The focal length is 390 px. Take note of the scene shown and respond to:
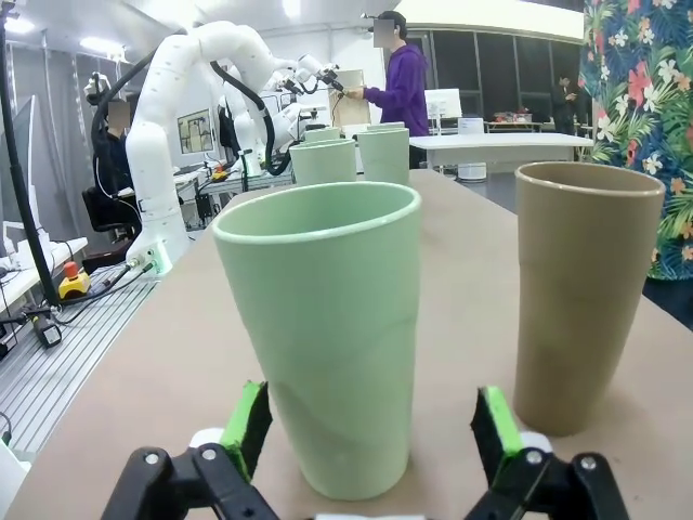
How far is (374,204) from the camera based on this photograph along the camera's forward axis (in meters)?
0.193

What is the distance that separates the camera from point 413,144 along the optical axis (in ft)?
6.365

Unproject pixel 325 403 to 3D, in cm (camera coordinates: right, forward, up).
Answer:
(-0.9, 15.9, -5.6)

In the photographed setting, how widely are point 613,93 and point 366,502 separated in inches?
29.19

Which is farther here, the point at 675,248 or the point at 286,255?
the point at 675,248

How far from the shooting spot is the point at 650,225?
14.5cm

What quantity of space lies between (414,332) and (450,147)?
5.907 ft

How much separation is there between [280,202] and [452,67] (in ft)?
19.996

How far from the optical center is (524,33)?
16.001 feet

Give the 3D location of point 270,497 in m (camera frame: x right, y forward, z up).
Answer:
(-0.047, 0.206, -0.137)

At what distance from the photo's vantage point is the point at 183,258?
64.8 centimetres

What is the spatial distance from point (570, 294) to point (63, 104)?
5129mm

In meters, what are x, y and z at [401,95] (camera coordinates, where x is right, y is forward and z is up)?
(0.339, 2.229, 1.105)

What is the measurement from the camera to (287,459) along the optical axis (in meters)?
0.235

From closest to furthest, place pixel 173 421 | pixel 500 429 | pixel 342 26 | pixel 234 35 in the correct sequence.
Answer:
pixel 500 429 < pixel 173 421 < pixel 234 35 < pixel 342 26

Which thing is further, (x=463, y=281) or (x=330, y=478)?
(x=463, y=281)

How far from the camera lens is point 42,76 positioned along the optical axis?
2.913 m

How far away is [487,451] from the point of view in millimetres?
105

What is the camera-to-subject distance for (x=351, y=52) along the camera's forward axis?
516.3 centimetres

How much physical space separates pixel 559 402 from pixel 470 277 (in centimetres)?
25.7

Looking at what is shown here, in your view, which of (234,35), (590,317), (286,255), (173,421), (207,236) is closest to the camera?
(286,255)

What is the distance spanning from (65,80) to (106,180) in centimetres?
233.4

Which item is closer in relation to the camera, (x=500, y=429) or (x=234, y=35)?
(x=500, y=429)
